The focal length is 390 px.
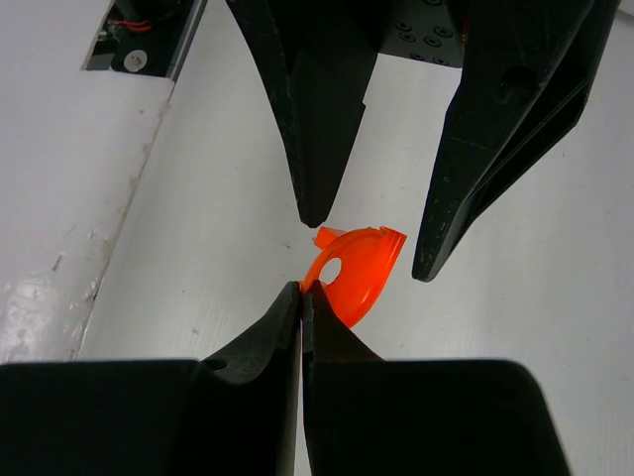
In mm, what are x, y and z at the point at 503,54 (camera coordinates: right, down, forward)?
(39, -39, 81)

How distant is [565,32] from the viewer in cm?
7.1

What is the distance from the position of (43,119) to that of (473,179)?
524 millimetres

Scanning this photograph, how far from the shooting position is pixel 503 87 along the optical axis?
0.087 m

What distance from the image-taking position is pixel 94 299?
1.299ft

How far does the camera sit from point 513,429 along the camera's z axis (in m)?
0.030

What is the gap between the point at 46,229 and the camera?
41.8cm

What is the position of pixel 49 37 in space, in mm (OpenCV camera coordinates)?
(-341, -257, 490)

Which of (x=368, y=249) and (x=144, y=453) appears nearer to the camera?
(x=144, y=453)

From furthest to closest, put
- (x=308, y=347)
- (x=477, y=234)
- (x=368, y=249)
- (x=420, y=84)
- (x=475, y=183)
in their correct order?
(x=420, y=84) → (x=477, y=234) → (x=368, y=249) → (x=475, y=183) → (x=308, y=347)

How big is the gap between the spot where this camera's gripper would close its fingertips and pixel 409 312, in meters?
0.225

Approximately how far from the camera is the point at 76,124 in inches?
17.69

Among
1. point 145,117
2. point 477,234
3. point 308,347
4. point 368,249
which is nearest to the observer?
point 308,347

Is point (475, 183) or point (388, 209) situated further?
point (388, 209)

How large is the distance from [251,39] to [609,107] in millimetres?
401

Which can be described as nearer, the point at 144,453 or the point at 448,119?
the point at 144,453

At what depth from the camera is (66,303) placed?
393 millimetres

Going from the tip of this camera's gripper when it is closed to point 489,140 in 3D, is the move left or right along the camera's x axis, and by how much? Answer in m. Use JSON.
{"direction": "right", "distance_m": 0.048}

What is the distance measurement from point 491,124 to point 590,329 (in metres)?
0.317

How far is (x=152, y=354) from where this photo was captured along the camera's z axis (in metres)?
0.373

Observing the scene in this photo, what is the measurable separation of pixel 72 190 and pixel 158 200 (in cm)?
10.1

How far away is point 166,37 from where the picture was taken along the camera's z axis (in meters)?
0.462

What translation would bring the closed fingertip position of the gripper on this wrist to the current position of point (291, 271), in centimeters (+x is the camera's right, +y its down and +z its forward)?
(-2.1, 1.0, 22.7)

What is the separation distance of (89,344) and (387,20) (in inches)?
15.68

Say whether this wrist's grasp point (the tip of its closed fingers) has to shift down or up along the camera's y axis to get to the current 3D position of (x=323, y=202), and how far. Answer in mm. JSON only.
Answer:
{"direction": "up", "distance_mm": 35}

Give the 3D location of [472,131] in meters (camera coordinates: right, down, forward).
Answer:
(0.039, -0.028, 0.099)

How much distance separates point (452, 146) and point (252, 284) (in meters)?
0.299
